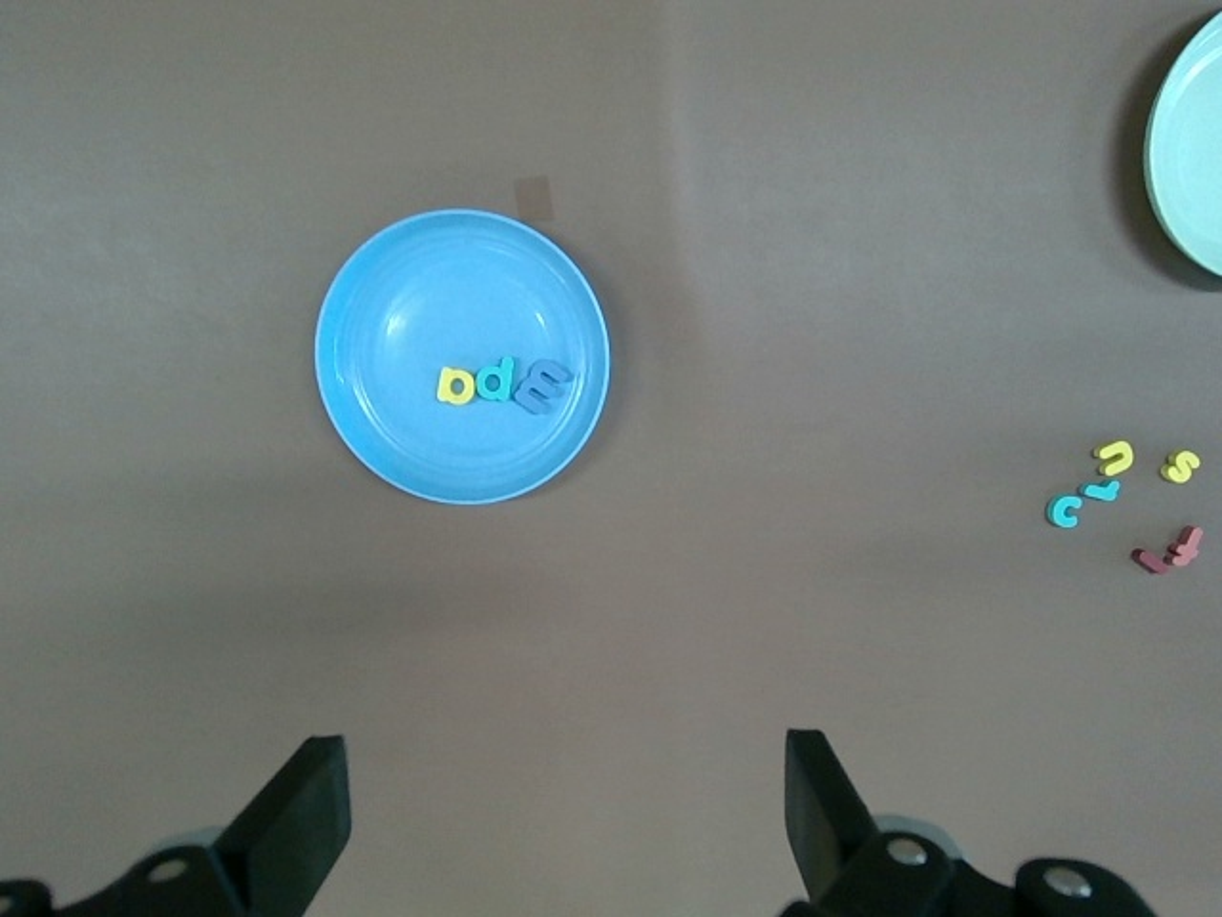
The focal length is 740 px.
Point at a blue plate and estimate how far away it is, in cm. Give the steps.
Location: (455, 291)
Endpoints: (357, 251), (568, 462)
Size in pixels = √((568 − 357)² + (462 − 251)²) = 298 px
Real size ≈ 19.8 cm
Depth = focal length × real size ÷ size in pixels = 740 × 19.8 ÷ 298 = 49.2 cm
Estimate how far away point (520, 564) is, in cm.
55.0
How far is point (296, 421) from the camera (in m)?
0.523
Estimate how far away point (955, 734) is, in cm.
59.5
